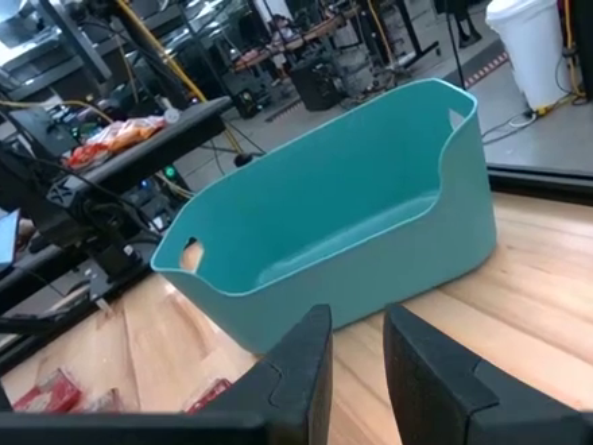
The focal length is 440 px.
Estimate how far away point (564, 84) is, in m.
2.45
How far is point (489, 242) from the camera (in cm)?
34.3
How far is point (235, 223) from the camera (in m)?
0.48
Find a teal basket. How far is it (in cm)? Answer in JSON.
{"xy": [348, 221], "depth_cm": 49.5}
